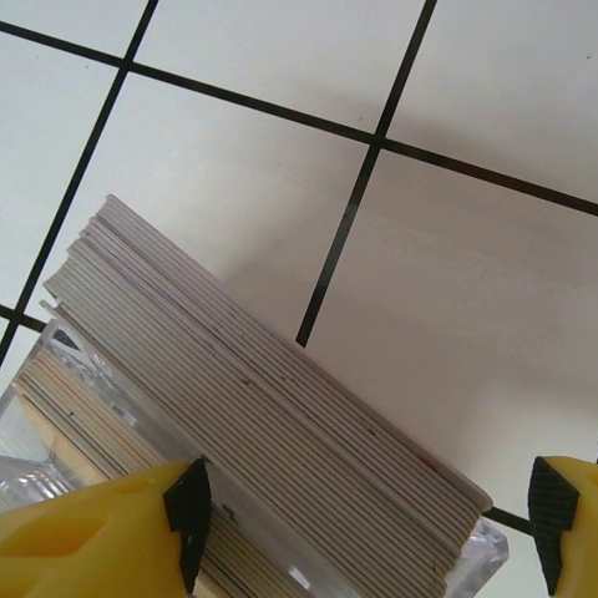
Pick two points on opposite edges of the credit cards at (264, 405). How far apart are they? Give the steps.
Actual span ≈ 2.4 cm
Edge pixels: (217, 465), (305, 356)
Span in pixels = √((305 - 217)² + (465 - 356)²) = 140 px
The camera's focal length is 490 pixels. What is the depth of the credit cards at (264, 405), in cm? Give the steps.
Distance from the camera = focal length · actual span / span in pixels = 490 · 2.4 / 140 = 8.4 cm
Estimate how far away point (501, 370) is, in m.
0.153
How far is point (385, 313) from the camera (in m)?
0.159
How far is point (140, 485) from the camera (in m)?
0.079
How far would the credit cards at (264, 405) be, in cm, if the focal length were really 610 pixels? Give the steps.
Distance from the camera = focal length · actual span / span in pixels = 610 · 2.4 / 140 = 10.5 cm
